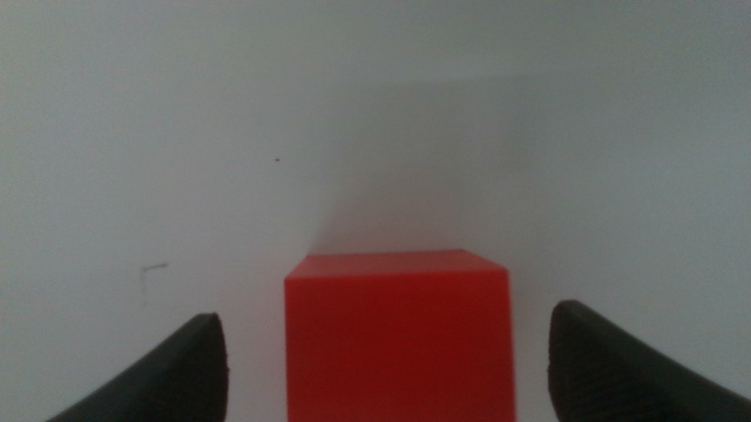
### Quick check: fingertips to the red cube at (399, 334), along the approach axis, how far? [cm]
It's 2.7 cm.

